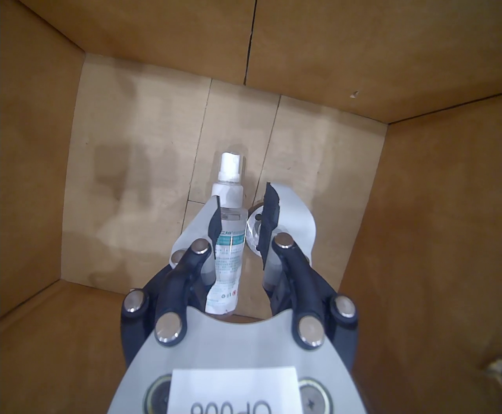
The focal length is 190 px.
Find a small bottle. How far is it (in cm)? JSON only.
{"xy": [222, 296], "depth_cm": 15.0}
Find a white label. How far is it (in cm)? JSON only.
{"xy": [262, 390], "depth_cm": 4.4}
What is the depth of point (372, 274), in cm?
16.1
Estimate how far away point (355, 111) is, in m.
0.16
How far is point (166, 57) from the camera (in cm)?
13.6
